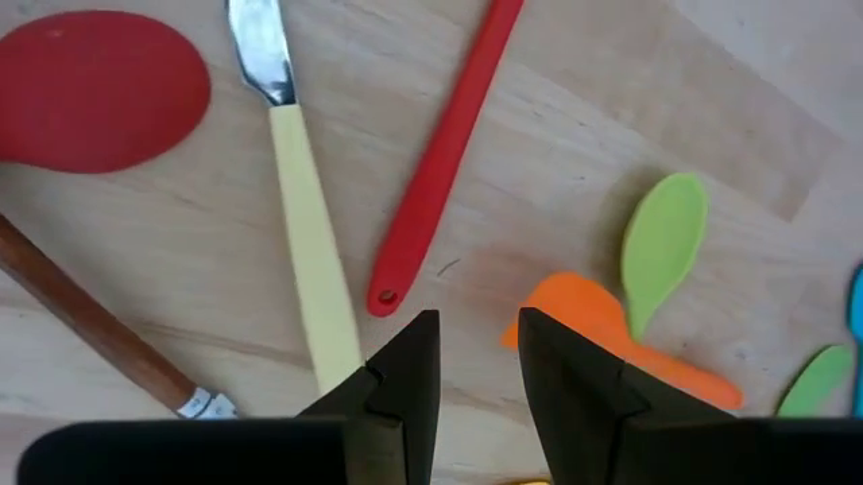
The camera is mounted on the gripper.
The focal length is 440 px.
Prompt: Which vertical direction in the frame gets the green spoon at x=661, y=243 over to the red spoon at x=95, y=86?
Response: up

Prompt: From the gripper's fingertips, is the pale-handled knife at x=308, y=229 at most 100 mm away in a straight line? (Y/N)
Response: Y

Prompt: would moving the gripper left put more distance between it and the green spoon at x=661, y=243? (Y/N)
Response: Y

